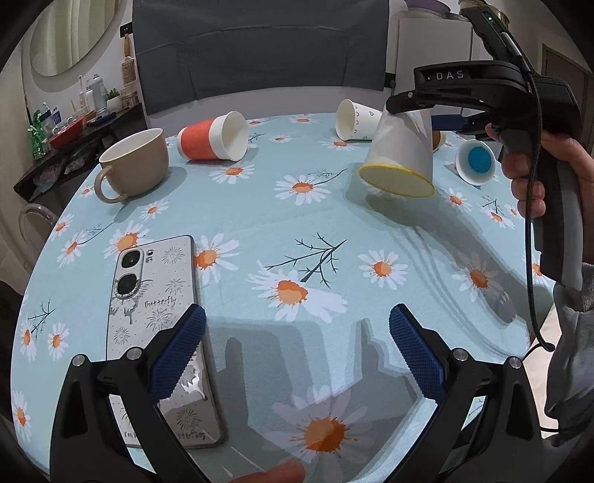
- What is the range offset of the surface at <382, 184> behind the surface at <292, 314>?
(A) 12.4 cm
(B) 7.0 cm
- B
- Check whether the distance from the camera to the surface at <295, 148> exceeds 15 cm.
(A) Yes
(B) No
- A
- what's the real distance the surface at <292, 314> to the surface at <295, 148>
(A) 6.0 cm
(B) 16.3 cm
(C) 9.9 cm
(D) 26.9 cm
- D
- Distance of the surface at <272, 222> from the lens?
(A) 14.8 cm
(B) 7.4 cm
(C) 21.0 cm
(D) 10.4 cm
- C
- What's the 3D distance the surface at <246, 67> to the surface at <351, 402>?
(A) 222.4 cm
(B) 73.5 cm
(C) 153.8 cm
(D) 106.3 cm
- D
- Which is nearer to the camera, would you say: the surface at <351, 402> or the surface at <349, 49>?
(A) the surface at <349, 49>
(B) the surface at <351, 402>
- B
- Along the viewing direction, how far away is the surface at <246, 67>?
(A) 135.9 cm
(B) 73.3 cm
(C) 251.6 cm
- B
